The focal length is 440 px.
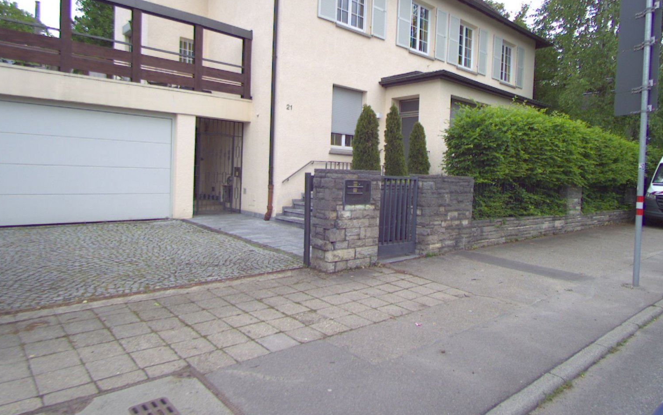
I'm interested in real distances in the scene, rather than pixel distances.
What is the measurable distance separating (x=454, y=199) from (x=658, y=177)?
11.0 meters

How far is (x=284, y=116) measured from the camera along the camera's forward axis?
11.0 m

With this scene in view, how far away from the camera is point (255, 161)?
11838mm

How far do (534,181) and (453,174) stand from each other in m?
3.73

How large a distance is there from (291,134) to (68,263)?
629cm

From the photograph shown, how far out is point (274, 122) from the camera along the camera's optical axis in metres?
11.0

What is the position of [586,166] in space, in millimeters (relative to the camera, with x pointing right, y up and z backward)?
(6849, 1056, -11780)

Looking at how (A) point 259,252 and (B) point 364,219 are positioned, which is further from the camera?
(A) point 259,252

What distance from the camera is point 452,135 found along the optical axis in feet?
30.7

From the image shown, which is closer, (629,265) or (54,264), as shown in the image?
(54,264)

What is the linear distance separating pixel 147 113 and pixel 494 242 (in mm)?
8385

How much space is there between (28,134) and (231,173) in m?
4.94

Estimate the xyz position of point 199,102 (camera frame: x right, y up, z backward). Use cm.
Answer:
(-334, 257, -1095)

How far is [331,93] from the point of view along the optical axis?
12.0 m

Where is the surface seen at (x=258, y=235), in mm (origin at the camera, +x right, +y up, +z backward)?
(-1495, -539, -8973)

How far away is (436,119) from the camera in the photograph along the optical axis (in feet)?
39.9

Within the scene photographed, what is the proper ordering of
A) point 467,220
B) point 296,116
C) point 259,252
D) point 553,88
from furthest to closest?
point 553,88 > point 296,116 > point 467,220 > point 259,252

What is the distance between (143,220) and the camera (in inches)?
411

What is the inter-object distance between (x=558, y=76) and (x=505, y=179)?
1226 cm

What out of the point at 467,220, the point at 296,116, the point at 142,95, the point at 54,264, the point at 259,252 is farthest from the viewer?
the point at 296,116

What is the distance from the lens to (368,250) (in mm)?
6676

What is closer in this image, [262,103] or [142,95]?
[142,95]

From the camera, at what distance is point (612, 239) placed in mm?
10723
